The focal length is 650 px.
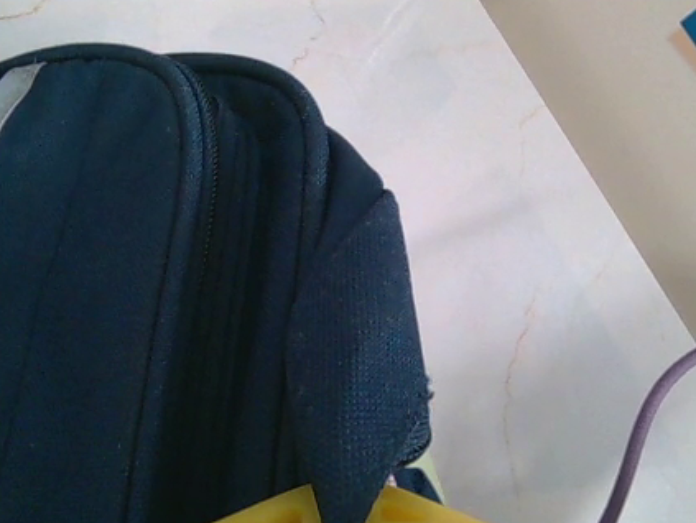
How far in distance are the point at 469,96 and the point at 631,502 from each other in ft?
1.239

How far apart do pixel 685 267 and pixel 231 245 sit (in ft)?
2.234

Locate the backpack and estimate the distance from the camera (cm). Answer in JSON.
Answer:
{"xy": [53, 329], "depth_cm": 12.8}

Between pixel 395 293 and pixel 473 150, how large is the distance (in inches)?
20.09

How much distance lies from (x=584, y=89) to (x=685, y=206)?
165mm

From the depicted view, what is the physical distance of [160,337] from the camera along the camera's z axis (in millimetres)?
118

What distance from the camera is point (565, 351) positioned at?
20.85 inches

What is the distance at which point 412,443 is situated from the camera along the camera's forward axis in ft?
0.283

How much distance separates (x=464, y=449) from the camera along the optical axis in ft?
1.411

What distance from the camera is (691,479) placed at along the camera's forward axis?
54.5 centimetres

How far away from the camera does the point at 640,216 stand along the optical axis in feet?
2.333

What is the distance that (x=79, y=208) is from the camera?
136mm

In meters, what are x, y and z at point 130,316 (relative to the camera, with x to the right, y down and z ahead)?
(-0.041, 0.010, 0.121)

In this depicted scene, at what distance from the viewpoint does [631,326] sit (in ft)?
1.949

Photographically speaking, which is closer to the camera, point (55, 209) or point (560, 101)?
point (55, 209)

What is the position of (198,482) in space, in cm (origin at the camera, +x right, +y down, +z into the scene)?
(-2.7, 4.0, 11.4)

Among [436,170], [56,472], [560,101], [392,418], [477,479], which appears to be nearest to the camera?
[392,418]

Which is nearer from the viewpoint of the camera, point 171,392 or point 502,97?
point 171,392
